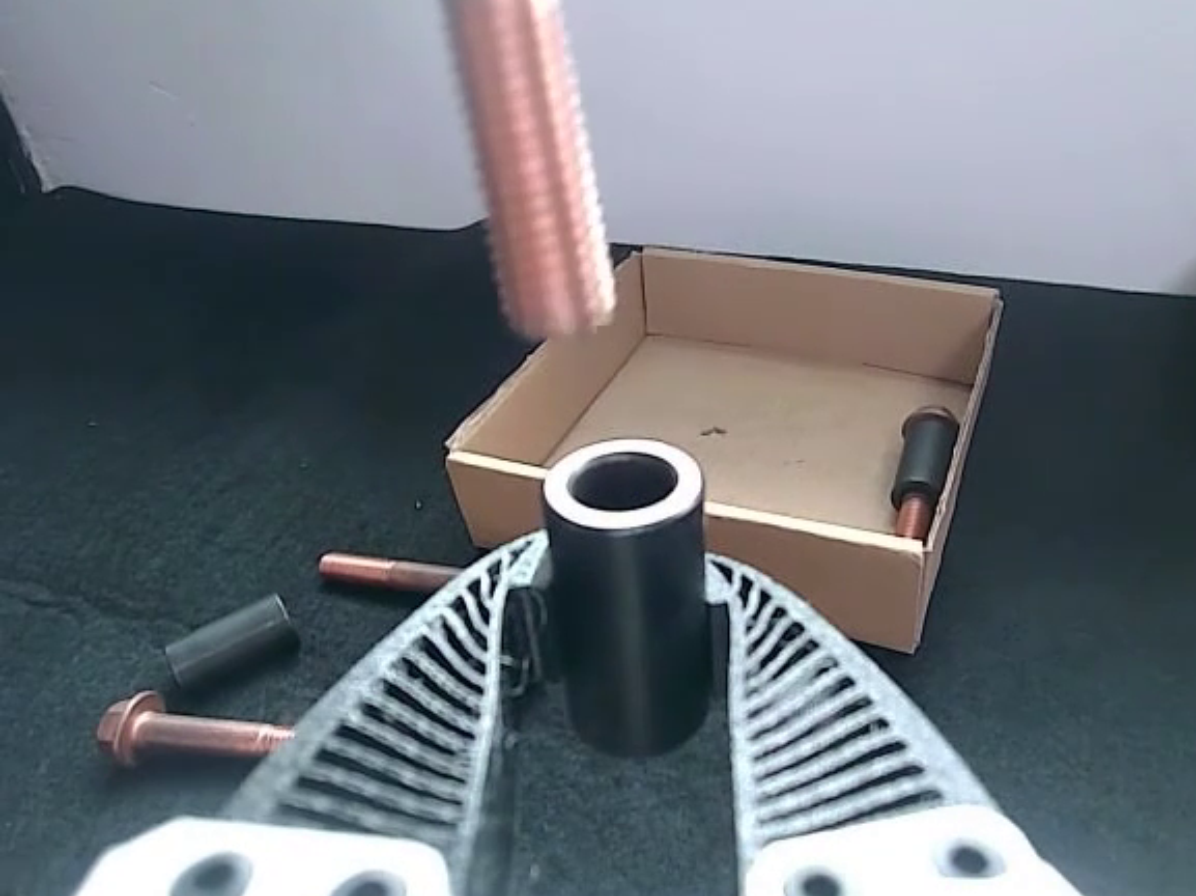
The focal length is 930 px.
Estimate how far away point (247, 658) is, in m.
0.285
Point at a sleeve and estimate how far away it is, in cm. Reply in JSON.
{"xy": [624, 552], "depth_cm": 11.0}
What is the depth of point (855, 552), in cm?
26.2
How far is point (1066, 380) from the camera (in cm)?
39.4
